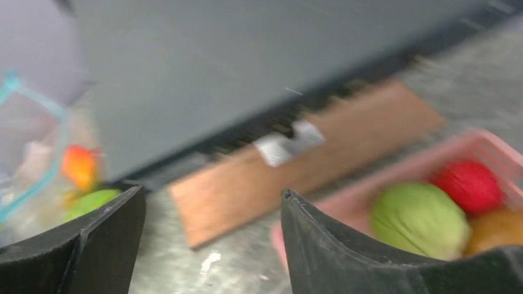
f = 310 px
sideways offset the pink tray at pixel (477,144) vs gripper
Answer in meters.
0.320 to the right

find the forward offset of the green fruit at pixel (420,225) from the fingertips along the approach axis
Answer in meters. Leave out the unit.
0.078

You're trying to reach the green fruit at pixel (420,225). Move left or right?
right

